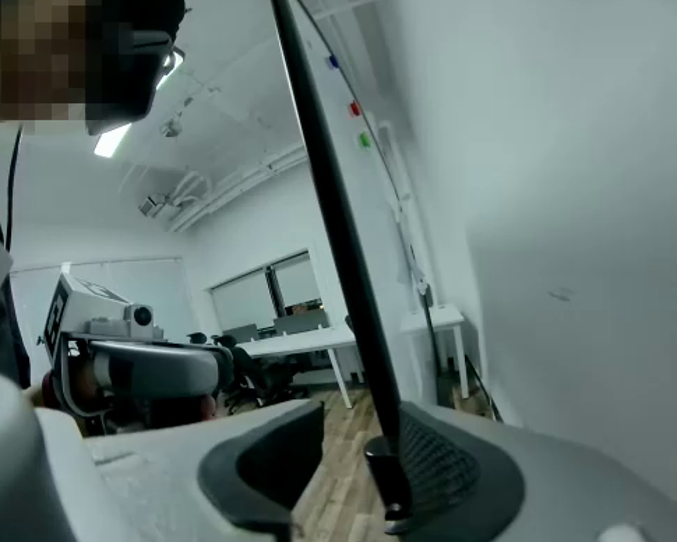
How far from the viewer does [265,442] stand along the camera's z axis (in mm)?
57

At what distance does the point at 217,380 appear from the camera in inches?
4.15

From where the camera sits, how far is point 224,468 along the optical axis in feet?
0.126

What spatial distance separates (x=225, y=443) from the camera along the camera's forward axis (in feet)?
0.156
